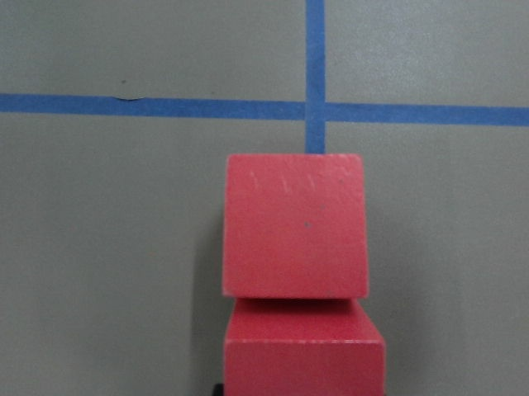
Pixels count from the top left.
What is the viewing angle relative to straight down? 9°
